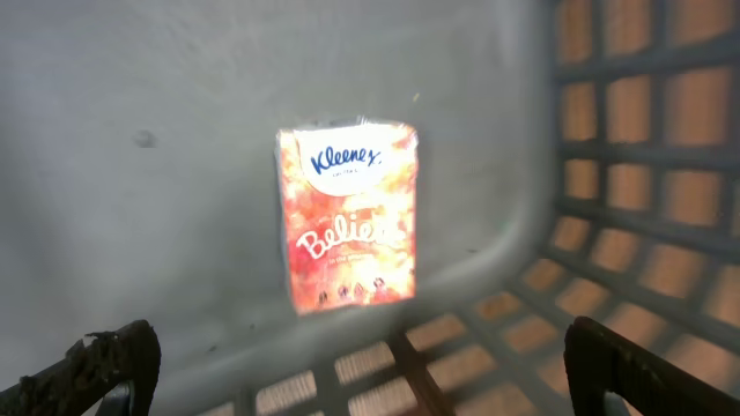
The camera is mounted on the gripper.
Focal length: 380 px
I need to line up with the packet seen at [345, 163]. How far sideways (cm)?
1.0 cm left
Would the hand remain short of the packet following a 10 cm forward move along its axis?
no
